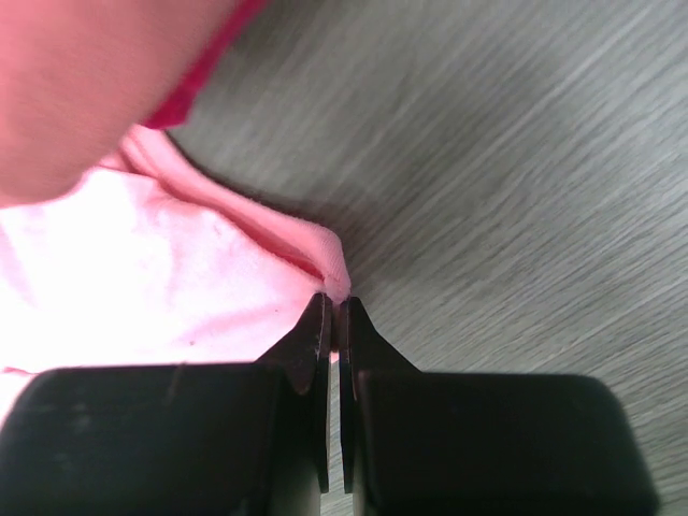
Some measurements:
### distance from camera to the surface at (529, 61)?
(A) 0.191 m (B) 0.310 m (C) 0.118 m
C

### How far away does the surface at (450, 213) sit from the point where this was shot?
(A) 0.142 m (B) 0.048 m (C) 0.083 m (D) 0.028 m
A

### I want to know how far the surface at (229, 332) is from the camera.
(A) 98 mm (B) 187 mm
B

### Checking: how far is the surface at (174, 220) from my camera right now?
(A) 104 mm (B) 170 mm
B

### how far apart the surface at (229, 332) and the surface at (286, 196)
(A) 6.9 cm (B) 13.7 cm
A

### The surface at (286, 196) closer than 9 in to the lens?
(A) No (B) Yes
B

